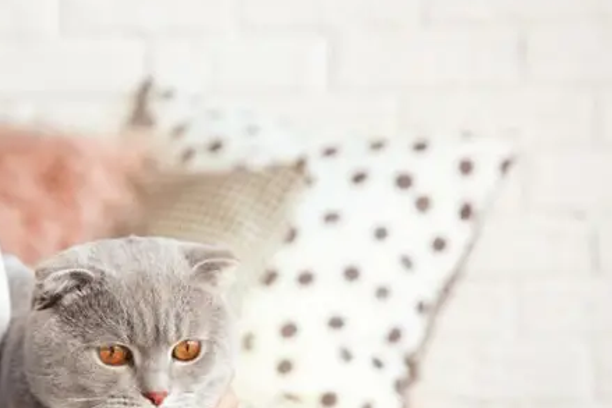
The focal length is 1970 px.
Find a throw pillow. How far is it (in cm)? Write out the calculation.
Pixel: (339, 248)
Edge pixels: (152, 84), (414, 371)
Size in the image = sqrt((414 - 152)^2 + (371 - 84)^2) = 389 px
True size: about 39.8 cm
Distance from the camera = focal length * true size / size in the image = 1970 * 39.8 / 389 = 201.6 cm
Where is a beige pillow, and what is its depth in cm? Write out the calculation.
Pixel: (226, 212)
Edge pixels: (142, 210), (287, 212)
Size in the image = sqrt((287 - 142)^2 + (212 - 210)^2) = 145 px
True size: about 14.7 cm
Distance from the camera = focal length * true size / size in the image = 1970 * 14.7 / 145 = 199.7 cm
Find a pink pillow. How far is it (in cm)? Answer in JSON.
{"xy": [50, 184], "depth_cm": 209.1}
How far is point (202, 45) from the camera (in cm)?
227.5
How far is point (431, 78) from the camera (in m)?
2.280
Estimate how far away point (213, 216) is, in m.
1.979
